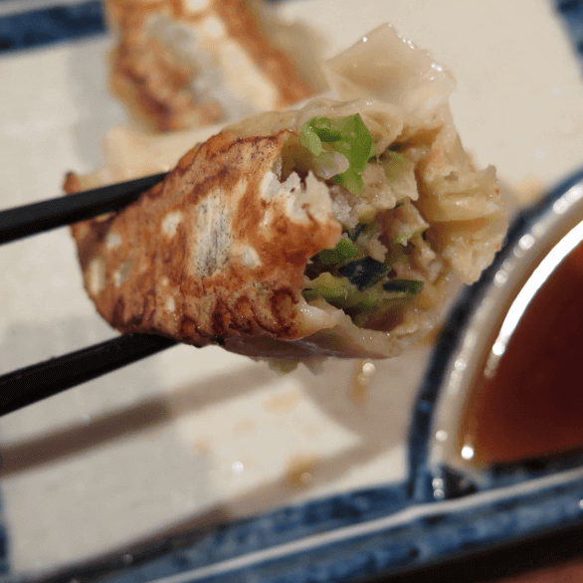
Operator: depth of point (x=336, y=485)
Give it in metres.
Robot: Approximately 0.145 m.
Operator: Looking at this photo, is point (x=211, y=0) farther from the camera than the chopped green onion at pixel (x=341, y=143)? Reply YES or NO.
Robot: YES.
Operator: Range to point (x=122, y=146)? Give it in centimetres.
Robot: Approximately 14.7 cm.
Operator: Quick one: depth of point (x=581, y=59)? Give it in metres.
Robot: Approximately 0.178 m.
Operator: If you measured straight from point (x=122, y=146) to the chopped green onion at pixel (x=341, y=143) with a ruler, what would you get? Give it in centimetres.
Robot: Approximately 5.9 cm.
